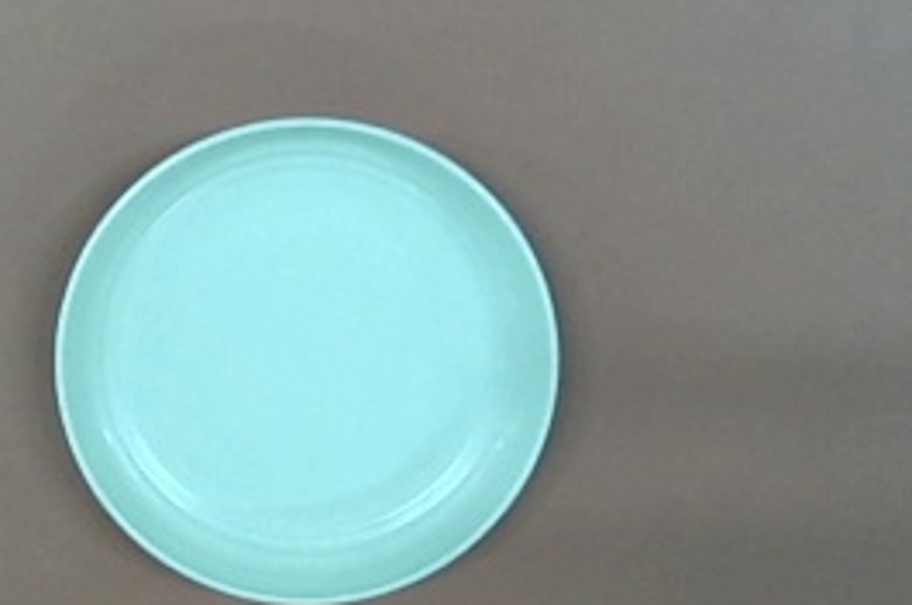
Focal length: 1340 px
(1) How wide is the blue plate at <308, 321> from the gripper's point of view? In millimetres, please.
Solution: 198 mm
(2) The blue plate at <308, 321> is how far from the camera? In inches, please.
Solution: 21.4 in
